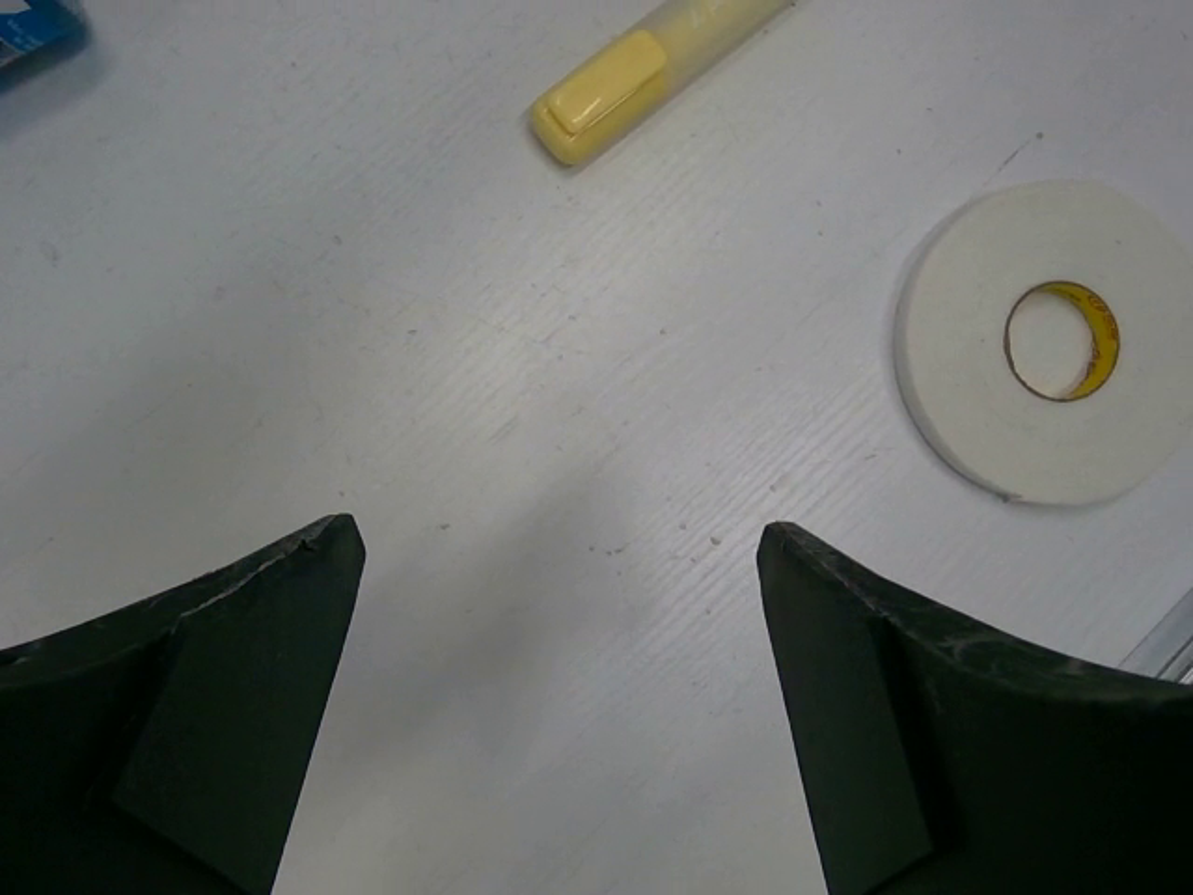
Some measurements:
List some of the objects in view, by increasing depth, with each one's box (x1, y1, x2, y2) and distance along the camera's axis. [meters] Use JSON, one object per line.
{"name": "yellow highlighter", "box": [531, 0, 794, 166], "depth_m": 0.227}
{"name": "white tape roll", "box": [895, 181, 1193, 505], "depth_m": 0.248}

